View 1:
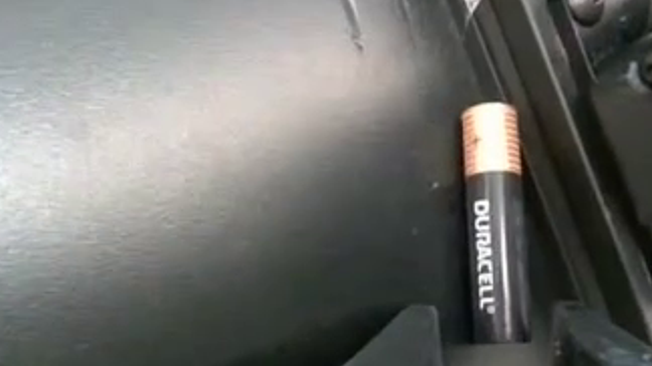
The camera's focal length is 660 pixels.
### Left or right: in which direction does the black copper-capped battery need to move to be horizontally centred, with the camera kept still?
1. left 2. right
1. left

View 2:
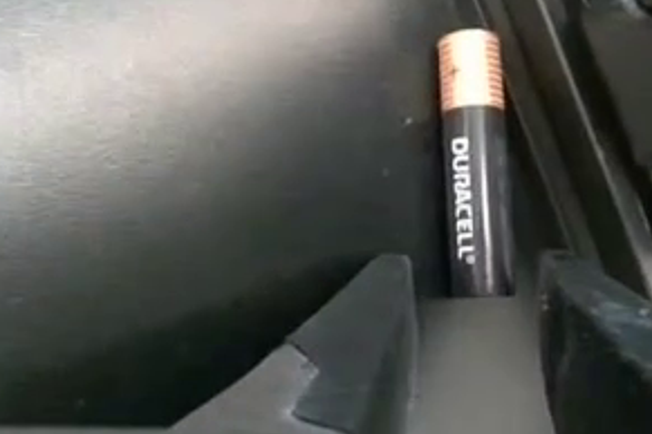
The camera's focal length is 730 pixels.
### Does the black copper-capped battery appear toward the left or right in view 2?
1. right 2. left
1. right

